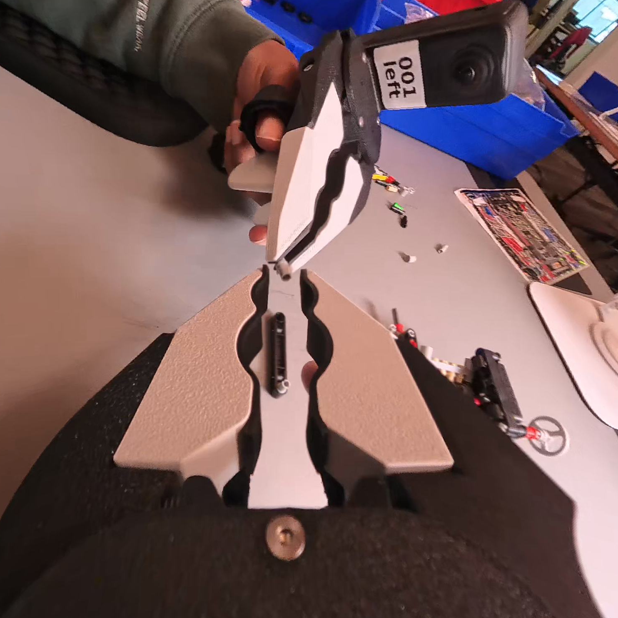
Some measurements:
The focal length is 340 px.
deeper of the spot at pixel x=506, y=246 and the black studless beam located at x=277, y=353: The spot at pixel x=506, y=246.
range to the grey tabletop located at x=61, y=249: 18cm.
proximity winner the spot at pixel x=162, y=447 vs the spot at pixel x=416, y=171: The spot at pixel x=162, y=447.
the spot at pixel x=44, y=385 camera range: 15cm.
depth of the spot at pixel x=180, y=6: 22cm.
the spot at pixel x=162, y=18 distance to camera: 23cm.
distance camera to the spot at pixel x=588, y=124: 159cm.
